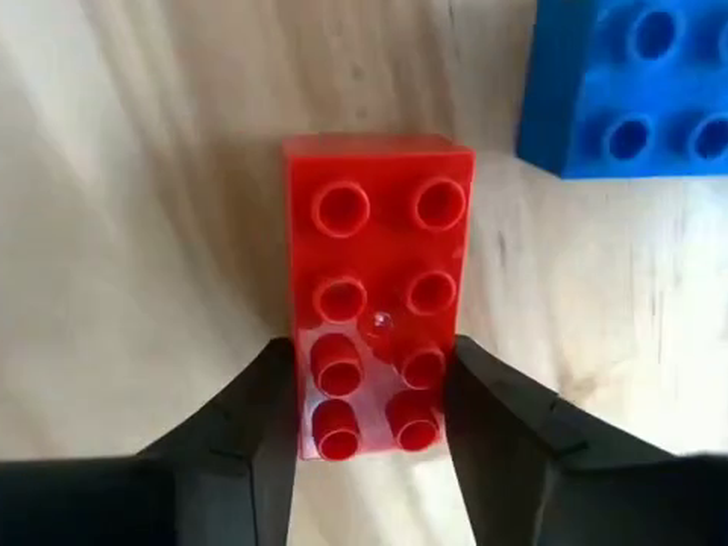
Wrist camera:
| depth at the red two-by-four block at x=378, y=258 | 9 cm |
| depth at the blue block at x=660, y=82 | 9 cm |
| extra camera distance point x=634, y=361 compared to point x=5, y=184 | 5 cm |
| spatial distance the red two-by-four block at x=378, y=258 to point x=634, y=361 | 10 cm |
